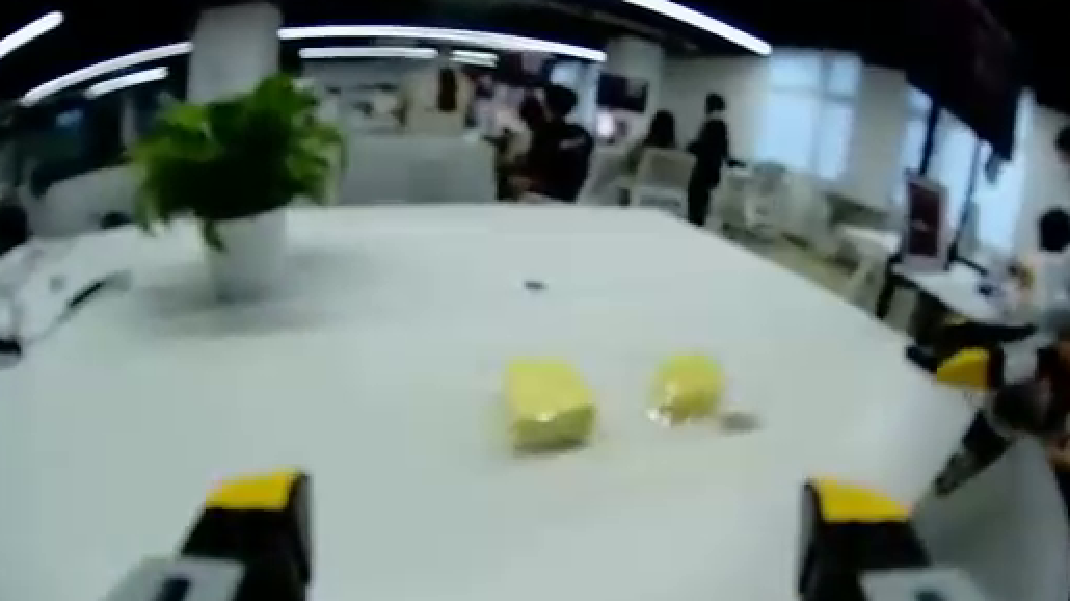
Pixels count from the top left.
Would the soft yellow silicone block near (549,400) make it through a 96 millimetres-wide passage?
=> yes
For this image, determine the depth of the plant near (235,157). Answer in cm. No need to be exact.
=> roughly 43 centimetres
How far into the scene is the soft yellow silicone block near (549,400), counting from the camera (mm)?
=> roughly 364 millimetres
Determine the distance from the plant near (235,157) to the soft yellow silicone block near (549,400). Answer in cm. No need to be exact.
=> roughly 48 centimetres
